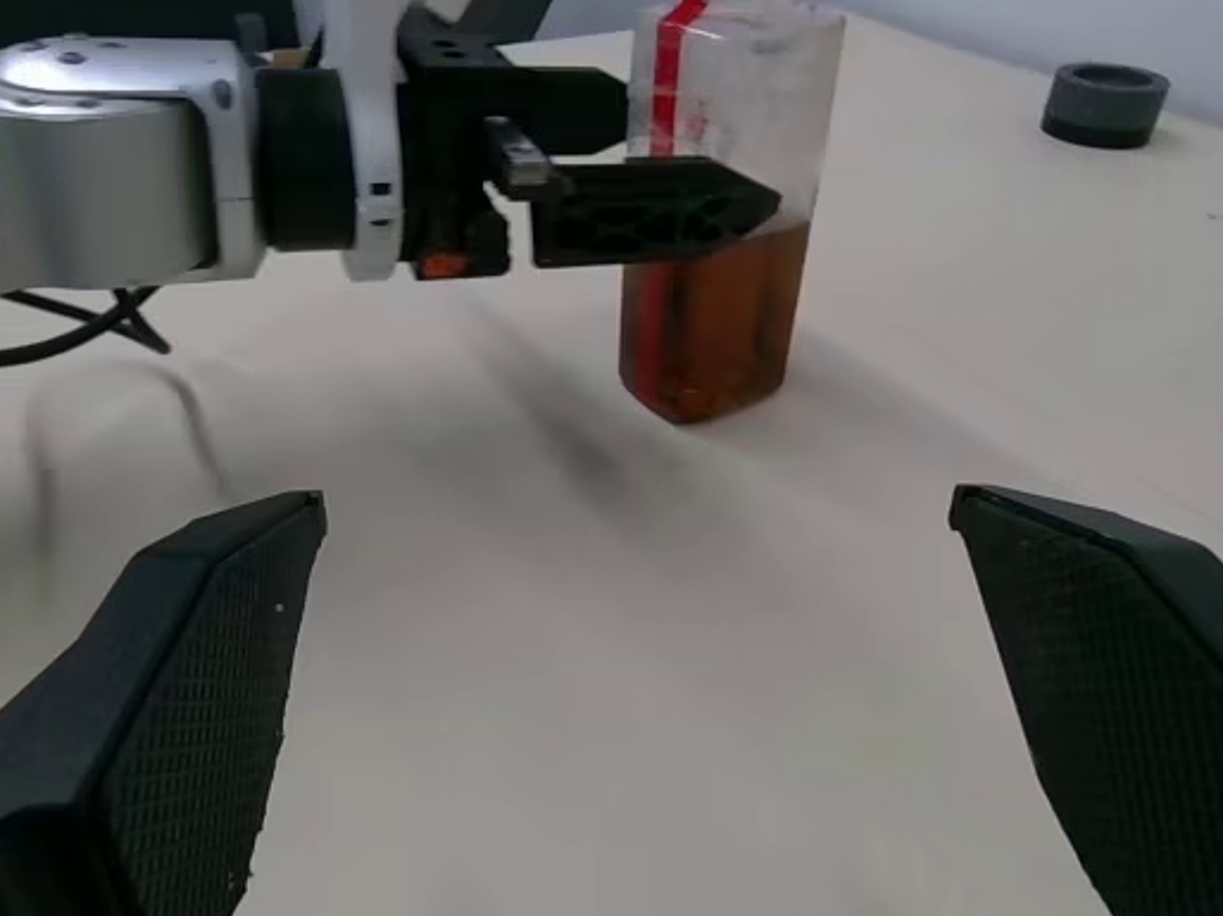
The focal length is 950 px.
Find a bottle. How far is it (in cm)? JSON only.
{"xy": [736, 63], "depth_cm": 25.6}
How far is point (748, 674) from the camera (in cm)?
24.1
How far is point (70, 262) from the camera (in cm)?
23.8
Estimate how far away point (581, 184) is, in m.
0.24
